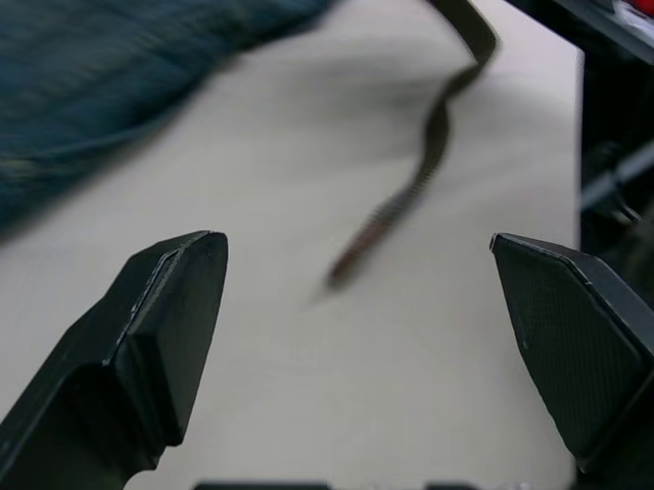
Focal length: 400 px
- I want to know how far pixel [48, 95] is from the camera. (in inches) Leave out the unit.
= 8.0
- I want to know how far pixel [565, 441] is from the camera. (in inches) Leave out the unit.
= 2.8
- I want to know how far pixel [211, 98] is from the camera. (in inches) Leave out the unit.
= 10.1
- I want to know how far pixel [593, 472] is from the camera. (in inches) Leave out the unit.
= 2.5
